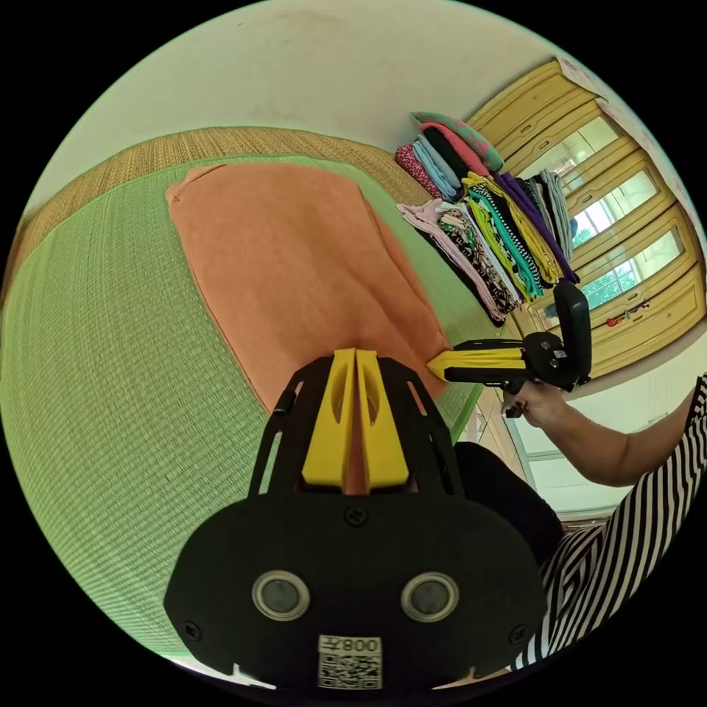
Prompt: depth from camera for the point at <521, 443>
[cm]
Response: About 148 cm

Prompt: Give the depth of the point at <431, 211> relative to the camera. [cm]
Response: About 57 cm

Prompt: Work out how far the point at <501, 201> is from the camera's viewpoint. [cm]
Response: About 42 cm

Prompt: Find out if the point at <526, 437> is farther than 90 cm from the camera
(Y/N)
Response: Y

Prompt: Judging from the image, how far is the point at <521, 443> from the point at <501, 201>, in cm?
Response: About 200 cm

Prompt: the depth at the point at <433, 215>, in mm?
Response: About 559 mm

